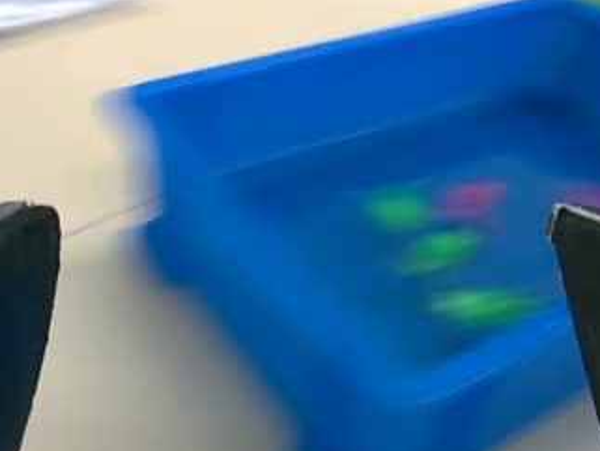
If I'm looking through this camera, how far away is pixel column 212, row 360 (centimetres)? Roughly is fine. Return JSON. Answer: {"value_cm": 27}
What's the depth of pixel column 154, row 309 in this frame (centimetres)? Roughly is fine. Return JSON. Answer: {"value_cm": 29}
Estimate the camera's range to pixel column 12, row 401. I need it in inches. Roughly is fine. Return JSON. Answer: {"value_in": 3}
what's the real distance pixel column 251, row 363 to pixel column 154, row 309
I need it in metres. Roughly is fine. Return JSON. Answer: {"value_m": 0.05}
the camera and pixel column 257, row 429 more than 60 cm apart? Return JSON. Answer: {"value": false}
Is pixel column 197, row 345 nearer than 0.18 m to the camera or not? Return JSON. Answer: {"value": false}
